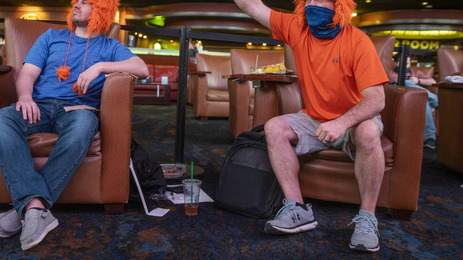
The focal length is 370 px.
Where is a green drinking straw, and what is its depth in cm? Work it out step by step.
Pixel: (191, 182)
Opposite edges: (191, 206), (192, 161)
Apparent size = sqrt((192 - 191)^2 + (206 - 161)^2) = 45 px
Physical size: about 21.7 cm
Distance from the camera = focal length * physical size / apparent size = 370 * 21.7 / 45 = 178.4 cm
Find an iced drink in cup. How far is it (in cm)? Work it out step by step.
Pixel: (191, 195)
Opposite edges: (191, 179), (191, 215)
Apparent size = 215 - 179 = 36 px
Physical size: about 18.5 cm
Distance from the camera = focal length * physical size / apparent size = 370 * 18.5 / 36 = 190.1 cm
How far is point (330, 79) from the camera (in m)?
1.89
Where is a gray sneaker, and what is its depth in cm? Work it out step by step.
Pixel: (291, 219)
Opposite edges: (265, 227), (313, 212)
Apparent size = sqrt((313 - 265)^2 + (227 - 212)^2) = 50 px
Physical size: about 23.1 cm
Distance from the camera = focal length * physical size / apparent size = 370 * 23.1 / 50 = 170.9 cm
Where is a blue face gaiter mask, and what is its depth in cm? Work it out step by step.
Pixel: (321, 22)
Opposite edges: (307, 6), (333, 37)
Apparent size = sqrt((333 - 307)^2 + (37 - 6)^2) = 40 px
Physical size: about 20.8 cm
Distance from the camera = focal length * physical size / apparent size = 370 * 20.8 / 40 = 192.4 cm
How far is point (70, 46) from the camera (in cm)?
214.4
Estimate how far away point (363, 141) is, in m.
1.75
